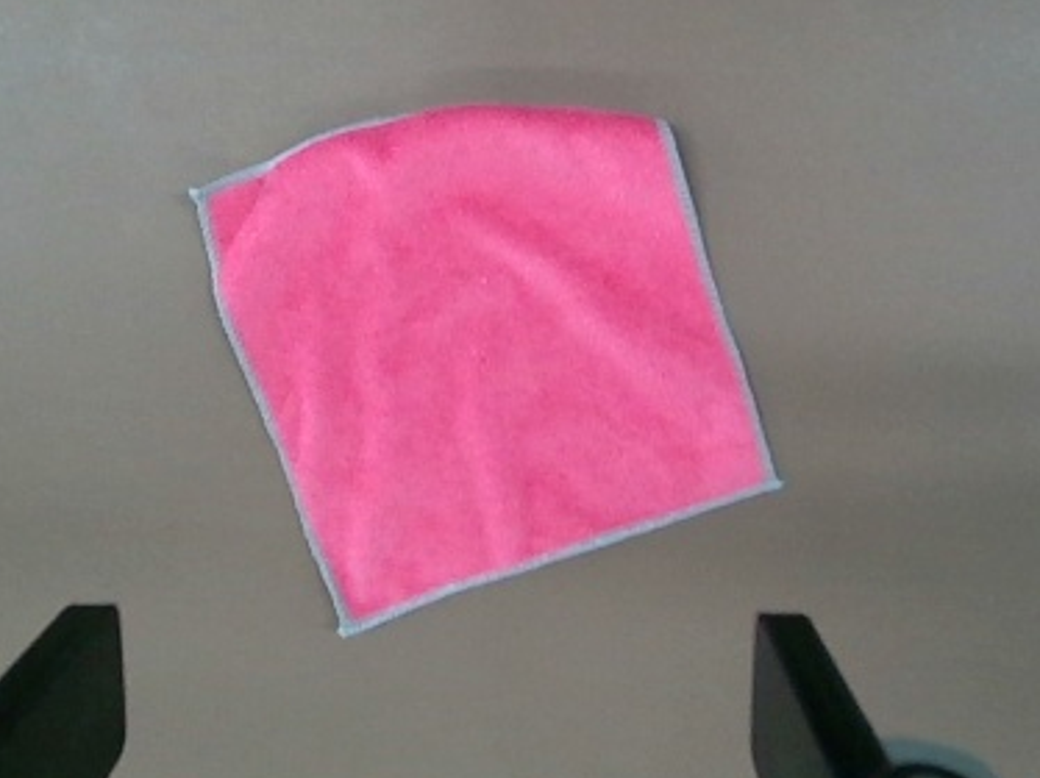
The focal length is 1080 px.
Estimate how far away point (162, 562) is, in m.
0.54
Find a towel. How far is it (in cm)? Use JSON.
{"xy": [471, 309], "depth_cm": 52.9}
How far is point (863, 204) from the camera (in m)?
0.52
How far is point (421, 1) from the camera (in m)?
0.52
